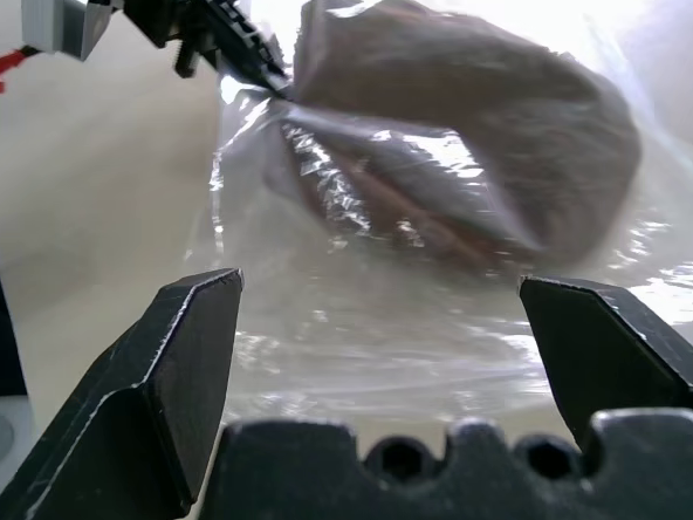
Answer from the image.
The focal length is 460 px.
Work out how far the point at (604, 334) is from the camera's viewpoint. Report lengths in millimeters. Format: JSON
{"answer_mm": 71}
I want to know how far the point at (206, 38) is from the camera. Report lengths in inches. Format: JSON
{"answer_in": 11.1}
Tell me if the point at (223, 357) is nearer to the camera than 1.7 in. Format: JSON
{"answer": false}
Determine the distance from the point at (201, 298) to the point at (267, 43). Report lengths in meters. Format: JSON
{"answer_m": 0.247}
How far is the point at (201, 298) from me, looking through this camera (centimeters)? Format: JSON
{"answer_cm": 7.7}
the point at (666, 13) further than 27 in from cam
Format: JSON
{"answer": false}
